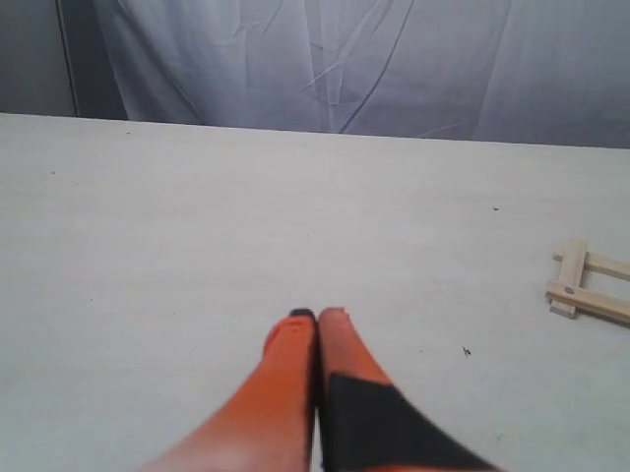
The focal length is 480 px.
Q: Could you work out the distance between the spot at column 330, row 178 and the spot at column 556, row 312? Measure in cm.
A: 27.9
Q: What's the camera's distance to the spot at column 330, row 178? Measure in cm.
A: 57.7
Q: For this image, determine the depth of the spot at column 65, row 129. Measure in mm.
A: 629
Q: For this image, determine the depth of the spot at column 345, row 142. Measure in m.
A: 0.673
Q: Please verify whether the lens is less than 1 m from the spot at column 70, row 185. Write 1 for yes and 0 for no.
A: 1
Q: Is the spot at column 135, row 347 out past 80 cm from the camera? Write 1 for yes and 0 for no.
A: 0
